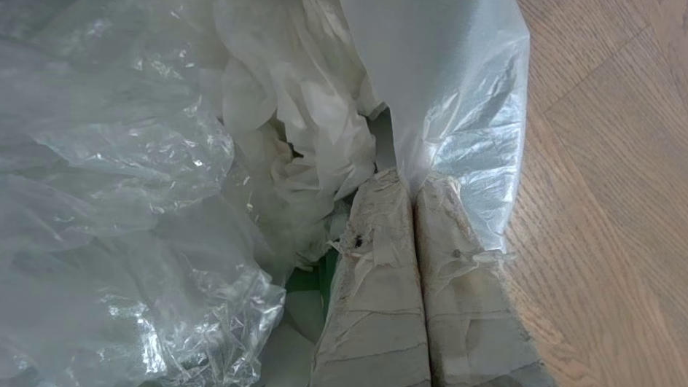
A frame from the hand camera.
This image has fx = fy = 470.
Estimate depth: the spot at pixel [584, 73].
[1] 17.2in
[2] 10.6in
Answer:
[1]
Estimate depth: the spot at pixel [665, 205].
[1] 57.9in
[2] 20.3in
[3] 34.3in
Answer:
[2]
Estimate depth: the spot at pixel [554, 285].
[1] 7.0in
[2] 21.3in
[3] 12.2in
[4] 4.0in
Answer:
[2]
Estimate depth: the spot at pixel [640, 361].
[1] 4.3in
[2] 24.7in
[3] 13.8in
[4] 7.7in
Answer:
[2]
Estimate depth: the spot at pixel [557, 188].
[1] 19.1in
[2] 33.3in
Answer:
[1]
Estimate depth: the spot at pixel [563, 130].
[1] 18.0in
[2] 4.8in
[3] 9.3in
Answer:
[1]
